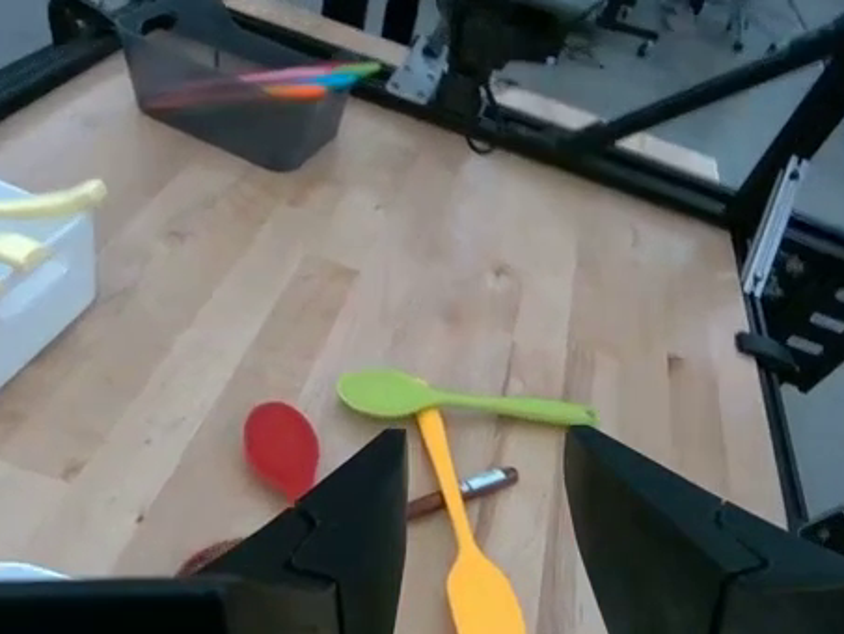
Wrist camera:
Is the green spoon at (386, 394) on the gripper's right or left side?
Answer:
left
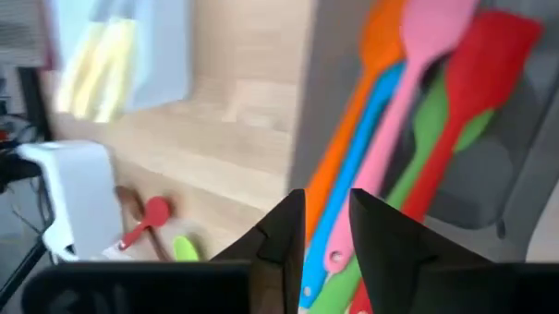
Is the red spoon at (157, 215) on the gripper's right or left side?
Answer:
left
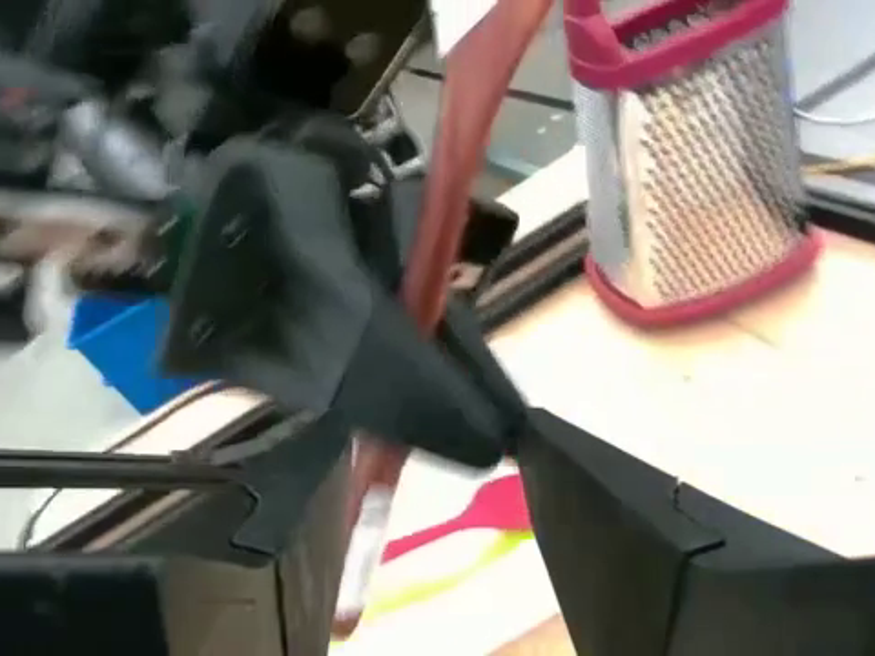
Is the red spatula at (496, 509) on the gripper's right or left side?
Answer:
right
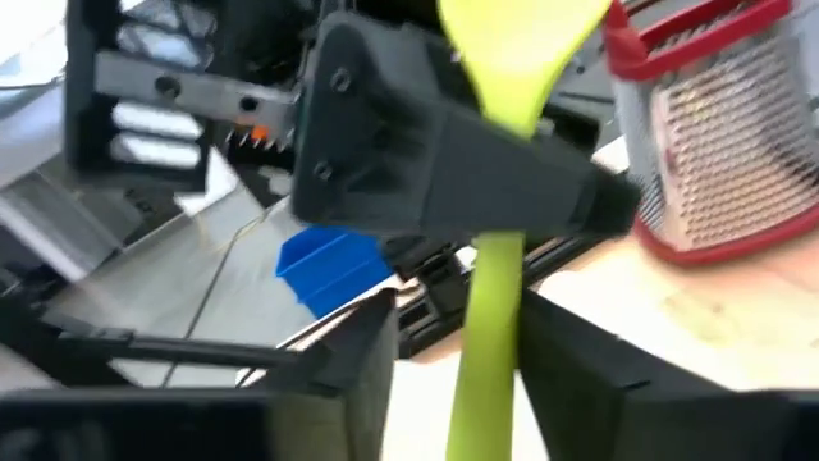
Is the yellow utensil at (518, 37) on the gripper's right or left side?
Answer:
right
